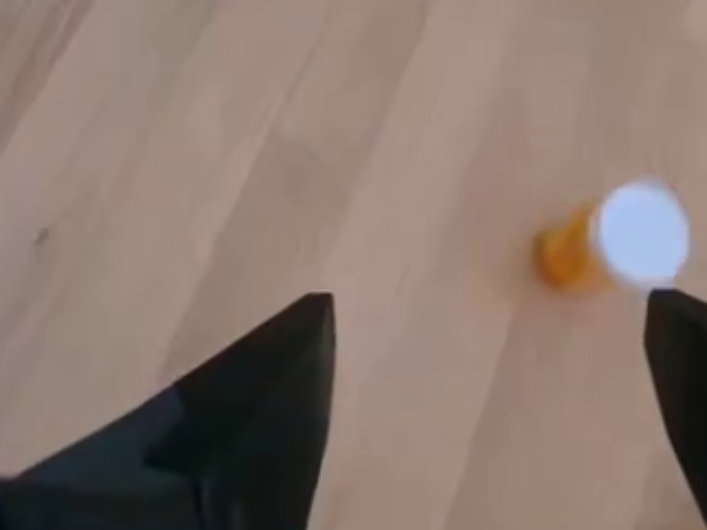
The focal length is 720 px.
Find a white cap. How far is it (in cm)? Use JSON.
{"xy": [639, 217], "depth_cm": 30.7}
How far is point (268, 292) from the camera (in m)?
0.316
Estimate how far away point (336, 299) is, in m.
0.325
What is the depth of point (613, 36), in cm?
40.5
